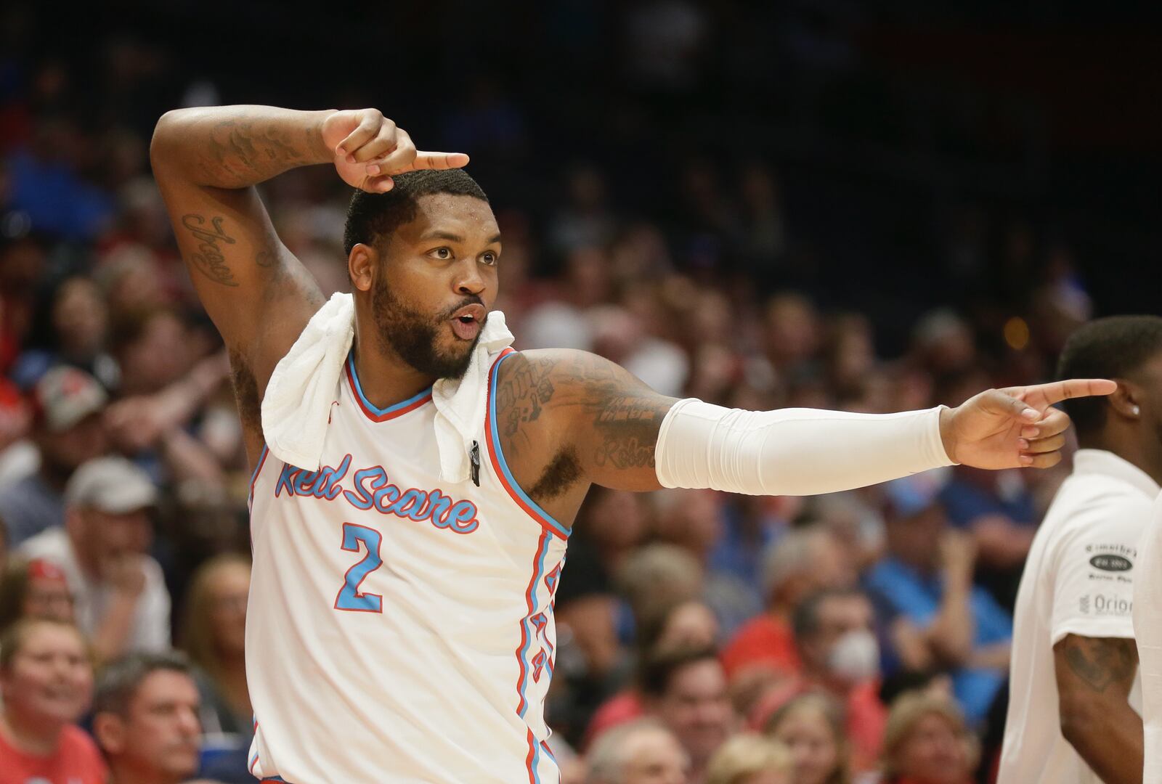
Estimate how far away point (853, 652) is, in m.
13.062
